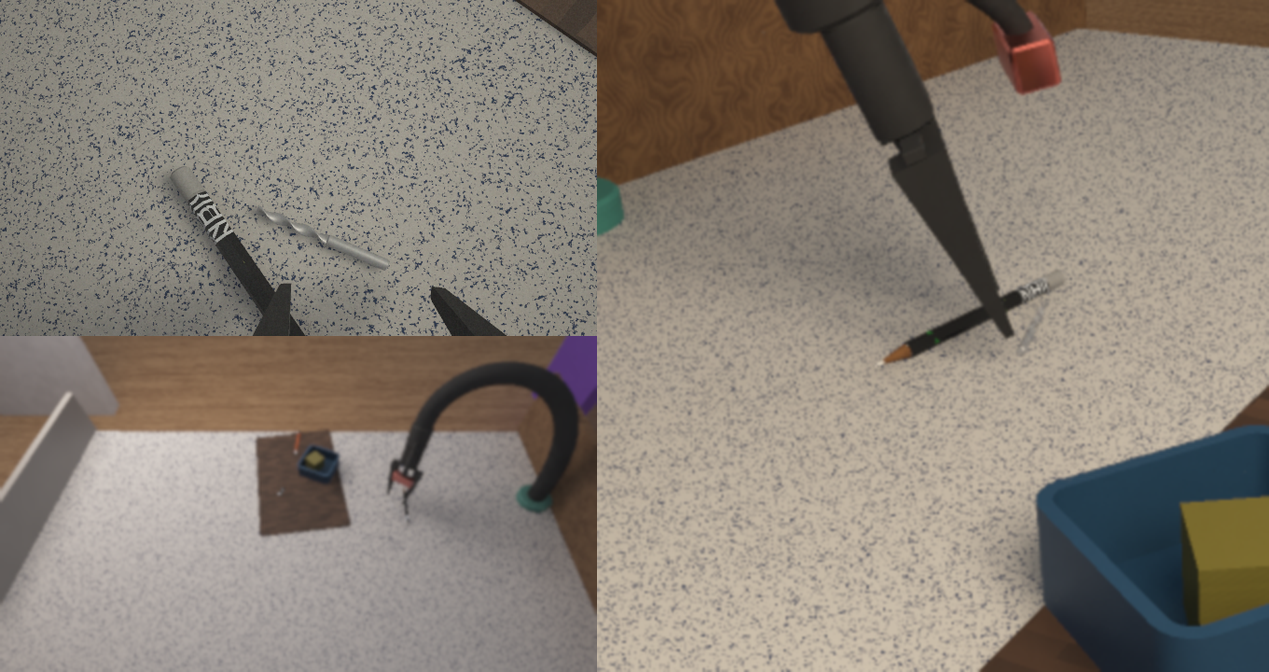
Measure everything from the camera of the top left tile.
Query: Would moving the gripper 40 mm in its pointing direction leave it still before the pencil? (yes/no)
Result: No
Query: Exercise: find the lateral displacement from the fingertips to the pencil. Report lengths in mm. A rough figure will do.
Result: The arm's lateral step to align the jaws with the pencil is 50 mm to the left.
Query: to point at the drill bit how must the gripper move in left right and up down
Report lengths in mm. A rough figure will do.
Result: The planar move that aligns the end effector with the drill bit is 10 mm to the left and 9 mm up.
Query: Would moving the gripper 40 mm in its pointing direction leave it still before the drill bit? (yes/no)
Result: No
